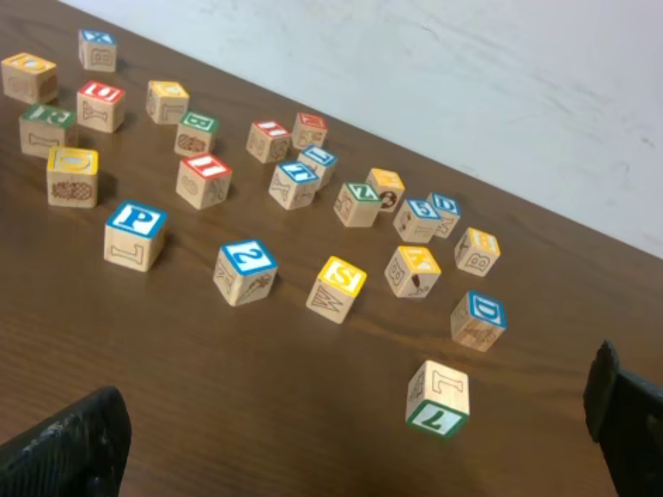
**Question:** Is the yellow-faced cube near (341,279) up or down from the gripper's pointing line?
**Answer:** down

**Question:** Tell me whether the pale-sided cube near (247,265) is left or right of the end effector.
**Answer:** left

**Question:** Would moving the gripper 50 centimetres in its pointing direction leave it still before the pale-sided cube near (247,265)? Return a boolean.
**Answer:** False

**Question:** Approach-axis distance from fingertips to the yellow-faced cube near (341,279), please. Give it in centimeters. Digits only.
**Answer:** 21.0

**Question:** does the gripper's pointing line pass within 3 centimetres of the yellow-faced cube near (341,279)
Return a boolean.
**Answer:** False

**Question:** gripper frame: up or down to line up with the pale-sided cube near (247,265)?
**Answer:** down

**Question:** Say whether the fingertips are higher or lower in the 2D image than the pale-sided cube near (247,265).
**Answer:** Lower

